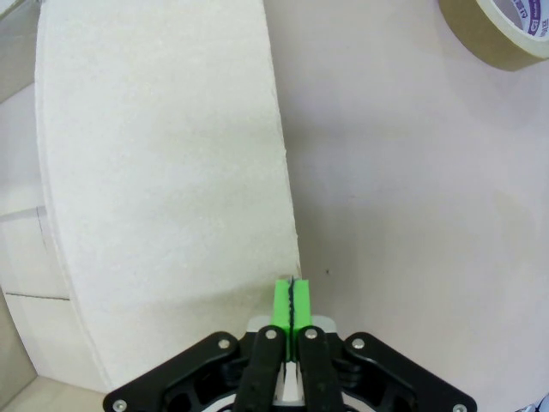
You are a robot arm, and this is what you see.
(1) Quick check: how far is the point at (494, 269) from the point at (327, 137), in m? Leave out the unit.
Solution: 0.183
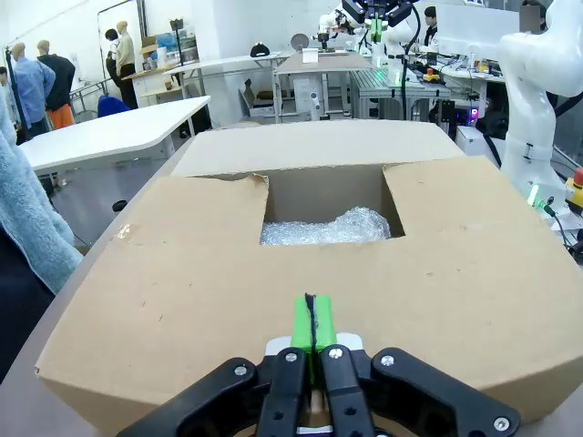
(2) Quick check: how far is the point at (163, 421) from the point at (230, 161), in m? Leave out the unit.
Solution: 0.307
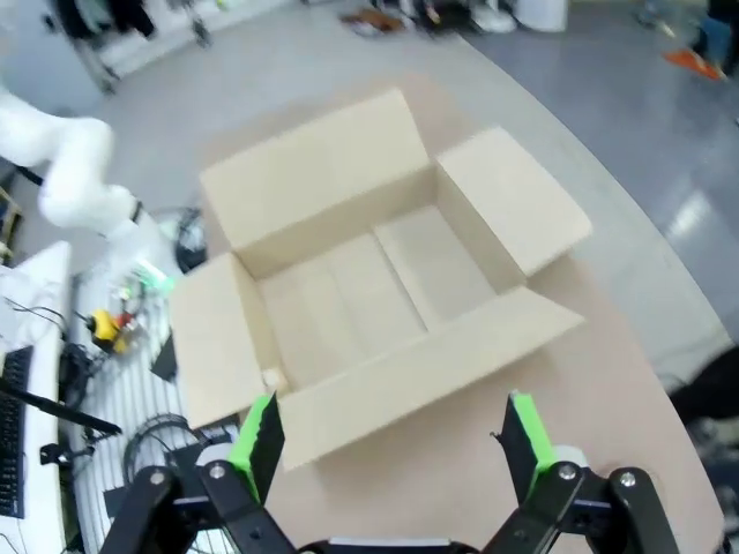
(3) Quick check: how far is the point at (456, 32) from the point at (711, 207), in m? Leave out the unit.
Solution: 2.132
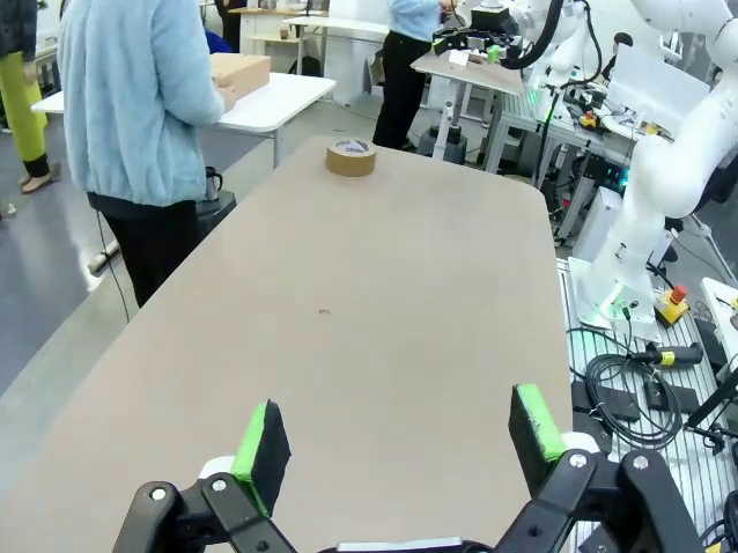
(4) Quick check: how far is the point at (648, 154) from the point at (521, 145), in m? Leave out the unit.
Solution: 2.341
